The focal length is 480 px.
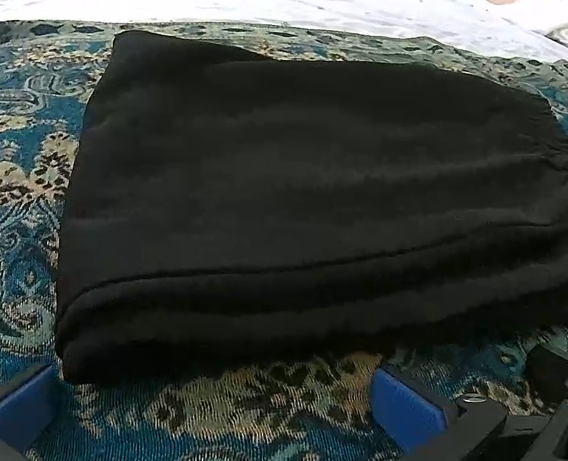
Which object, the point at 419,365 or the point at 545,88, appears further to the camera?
the point at 545,88

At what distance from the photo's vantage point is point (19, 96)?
32.0 cm

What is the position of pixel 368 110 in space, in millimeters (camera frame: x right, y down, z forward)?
(54, -75, 292)

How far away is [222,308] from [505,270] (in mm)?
122

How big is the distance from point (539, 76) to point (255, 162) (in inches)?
20.30

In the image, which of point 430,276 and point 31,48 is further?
point 31,48

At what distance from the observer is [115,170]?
212mm

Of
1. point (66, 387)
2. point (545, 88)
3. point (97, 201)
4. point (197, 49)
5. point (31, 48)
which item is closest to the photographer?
point (66, 387)

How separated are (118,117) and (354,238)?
0.145 meters

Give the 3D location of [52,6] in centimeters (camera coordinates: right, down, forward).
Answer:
(-36.3, -37.4, 65.6)

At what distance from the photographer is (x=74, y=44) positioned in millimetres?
441

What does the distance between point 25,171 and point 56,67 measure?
7.66 inches

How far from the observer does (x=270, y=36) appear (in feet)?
1.702

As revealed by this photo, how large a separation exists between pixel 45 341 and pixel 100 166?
9.4 cm

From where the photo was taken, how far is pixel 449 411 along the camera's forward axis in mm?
96

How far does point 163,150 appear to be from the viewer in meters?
0.231

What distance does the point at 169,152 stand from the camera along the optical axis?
0.757 ft

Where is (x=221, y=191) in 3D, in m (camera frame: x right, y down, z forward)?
(-0.027, -0.017, 0.209)

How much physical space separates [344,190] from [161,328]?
0.114 metres

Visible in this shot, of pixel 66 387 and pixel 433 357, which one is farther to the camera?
pixel 433 357

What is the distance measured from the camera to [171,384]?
0.143 m

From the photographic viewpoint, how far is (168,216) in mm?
187

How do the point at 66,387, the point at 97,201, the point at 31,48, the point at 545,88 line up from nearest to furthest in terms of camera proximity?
the point at 66,387
the point at 97,201
the point at 31,48
the point at 545,88
